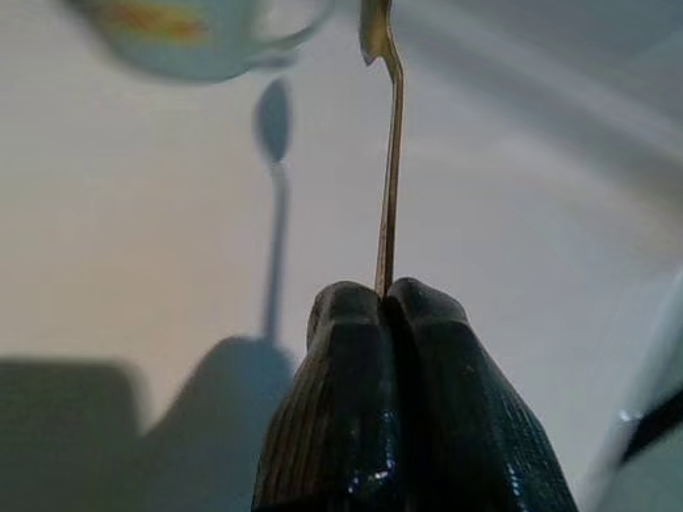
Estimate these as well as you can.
The camera depth at the surface at (565, 154) is 11 inches.
The camera depth at the surface at (615, 135) is 11 inches.
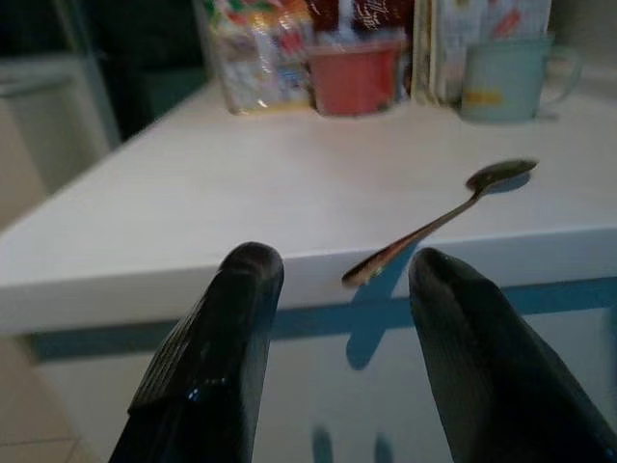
The camera depth at the surface at (527, 209) is 10 inches.
The camera depth at the surface at (413, 204) is 10 inches.
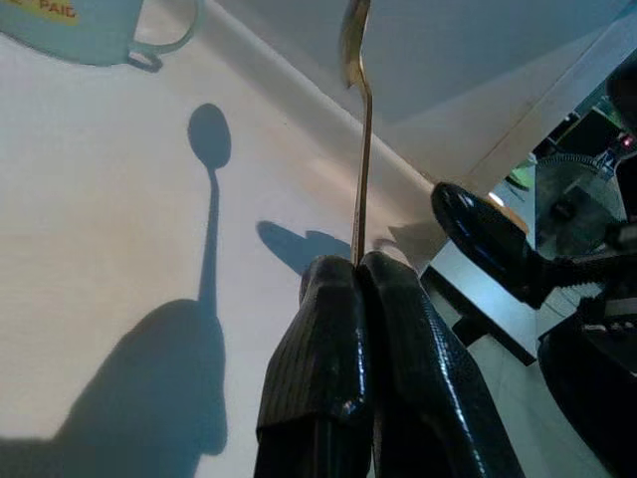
The camera depth at the surface at (156, 249) is 6 inches.
The camera depth at the surface at (584, 279) is 7 inches.
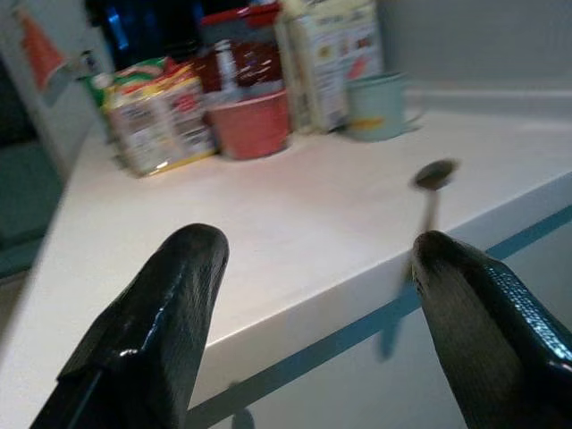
The camera depth at the surface at (54, 224) is 18 inches.
The camera depth at the surface at (315, 54) is 21 inches.
